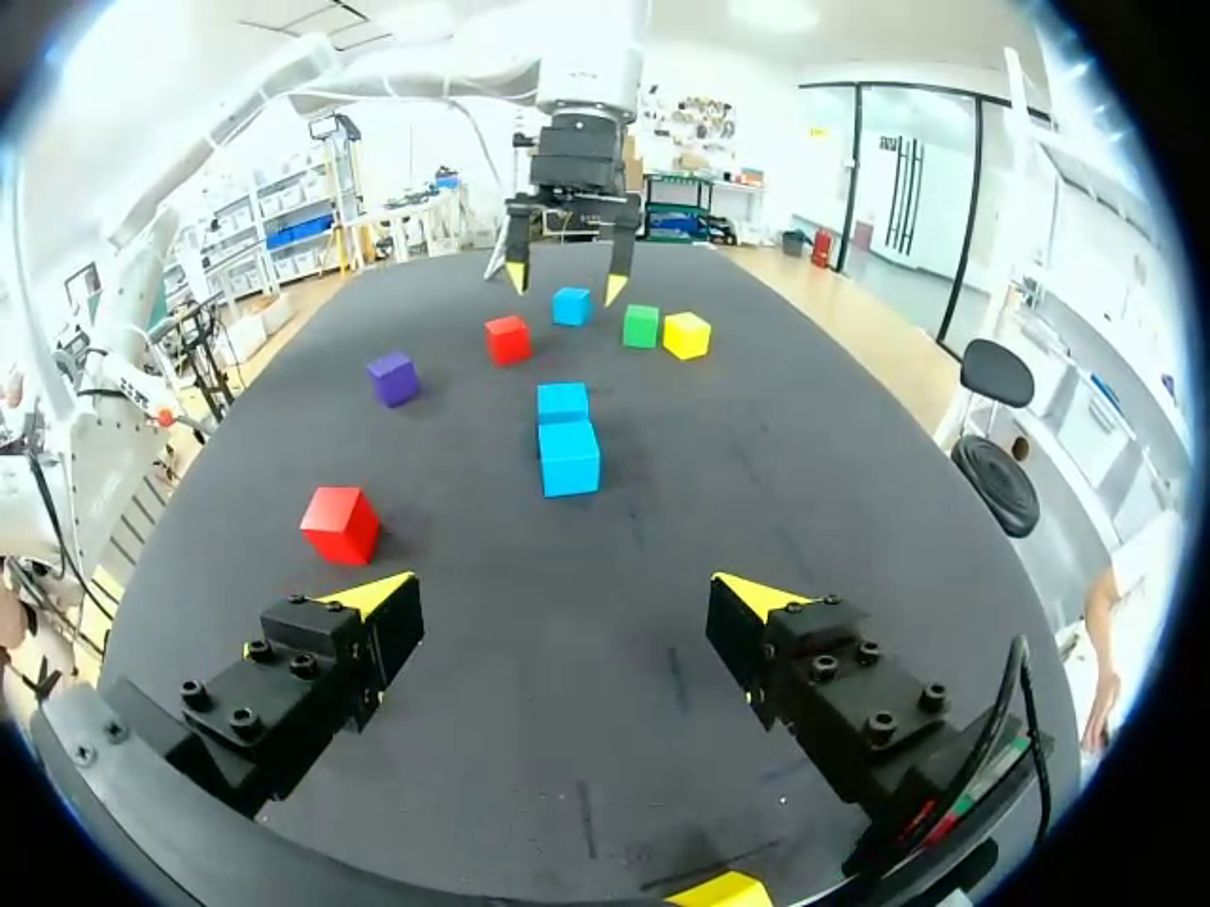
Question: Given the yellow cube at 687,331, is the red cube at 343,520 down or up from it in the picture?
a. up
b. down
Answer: b

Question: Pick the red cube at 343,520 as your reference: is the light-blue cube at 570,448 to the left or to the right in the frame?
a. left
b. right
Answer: b

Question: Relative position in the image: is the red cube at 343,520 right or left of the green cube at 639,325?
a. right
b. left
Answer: b

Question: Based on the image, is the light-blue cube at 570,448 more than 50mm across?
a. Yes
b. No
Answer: b

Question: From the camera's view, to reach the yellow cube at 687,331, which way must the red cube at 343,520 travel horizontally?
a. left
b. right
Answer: b

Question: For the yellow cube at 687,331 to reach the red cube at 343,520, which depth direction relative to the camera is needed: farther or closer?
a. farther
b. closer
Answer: b

